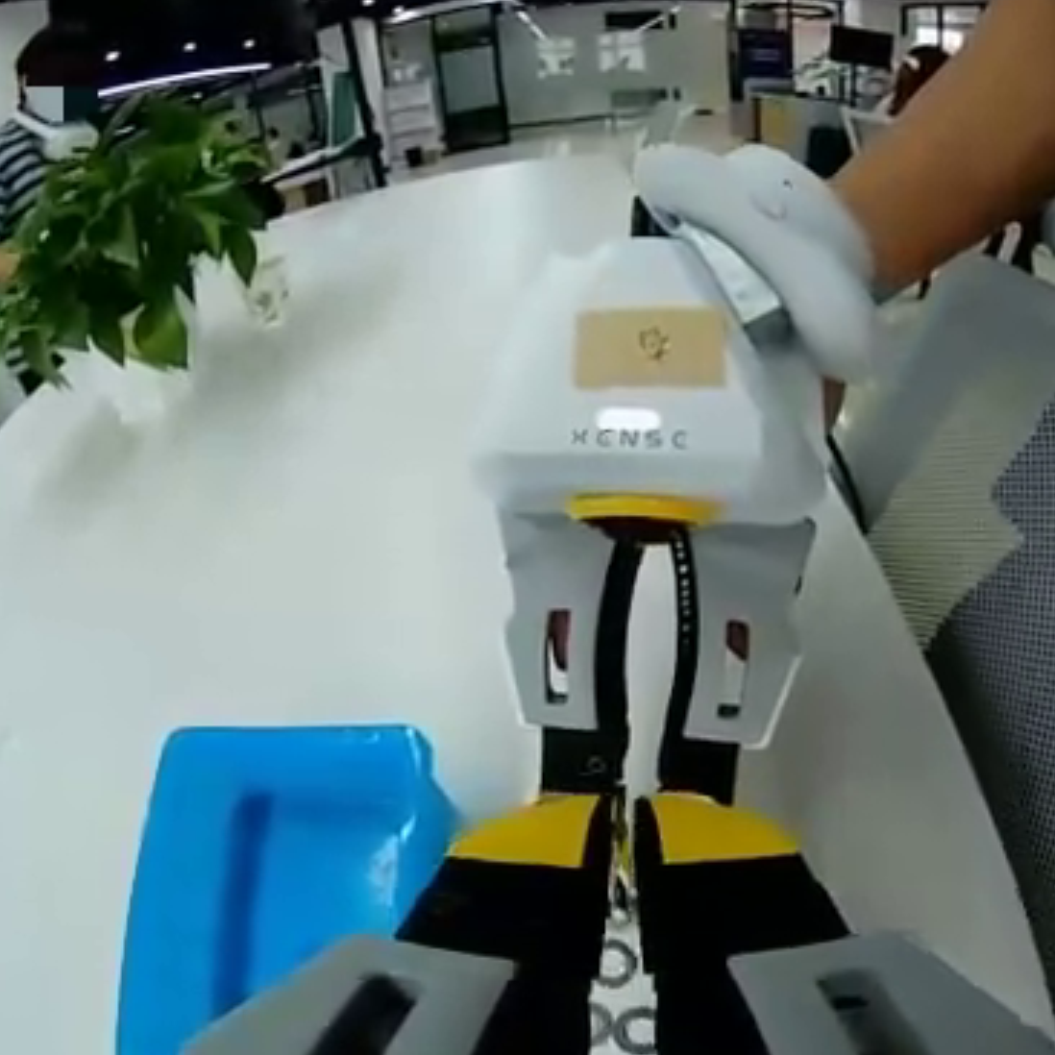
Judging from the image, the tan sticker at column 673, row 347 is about 25 millimeters long.
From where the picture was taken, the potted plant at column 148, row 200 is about 359 millimeters away.
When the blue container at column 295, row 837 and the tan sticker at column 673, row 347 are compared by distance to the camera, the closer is the tan sticker.
